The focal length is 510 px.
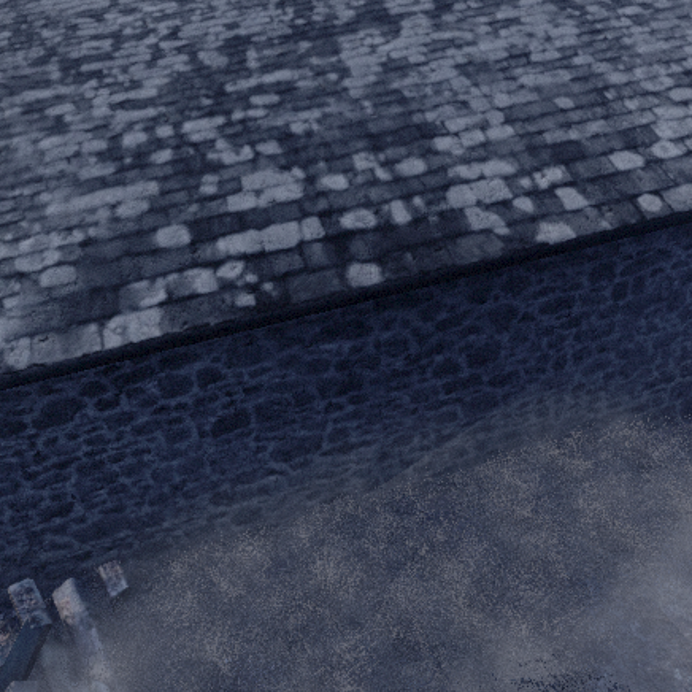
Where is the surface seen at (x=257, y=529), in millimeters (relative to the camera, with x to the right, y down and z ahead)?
(-1018, 2023, 5834)

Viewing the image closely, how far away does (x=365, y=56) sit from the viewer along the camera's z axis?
245 inches

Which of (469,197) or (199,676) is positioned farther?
(469,197)

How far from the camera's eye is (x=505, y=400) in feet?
20.2

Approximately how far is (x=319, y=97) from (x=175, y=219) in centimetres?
239

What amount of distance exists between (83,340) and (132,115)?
294 cm

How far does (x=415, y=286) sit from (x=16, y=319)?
377 centimetres

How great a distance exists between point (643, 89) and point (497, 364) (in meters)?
3.87

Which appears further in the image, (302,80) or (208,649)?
(302,80)

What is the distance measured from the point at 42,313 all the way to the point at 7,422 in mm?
1086

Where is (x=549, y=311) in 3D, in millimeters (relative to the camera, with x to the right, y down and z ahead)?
(2203, -411, 5856)

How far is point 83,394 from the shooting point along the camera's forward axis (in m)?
4.63

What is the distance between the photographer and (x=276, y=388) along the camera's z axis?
5.22 meters

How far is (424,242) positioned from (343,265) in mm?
876

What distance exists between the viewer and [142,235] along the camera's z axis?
4.84 metres

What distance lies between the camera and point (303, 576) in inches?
206

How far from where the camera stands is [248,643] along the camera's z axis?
4.68 metres

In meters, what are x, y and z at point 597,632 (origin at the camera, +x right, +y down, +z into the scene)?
(2.07, 2.37, 4.80)

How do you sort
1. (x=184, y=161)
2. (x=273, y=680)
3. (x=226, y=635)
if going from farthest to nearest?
(x=184, y=161) > (x=226, y=635) > (x=273, y=680)

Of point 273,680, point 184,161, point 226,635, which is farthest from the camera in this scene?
point 184,161

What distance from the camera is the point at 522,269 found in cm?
555

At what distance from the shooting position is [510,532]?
18.1 feet

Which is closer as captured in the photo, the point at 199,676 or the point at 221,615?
the point at 199,676
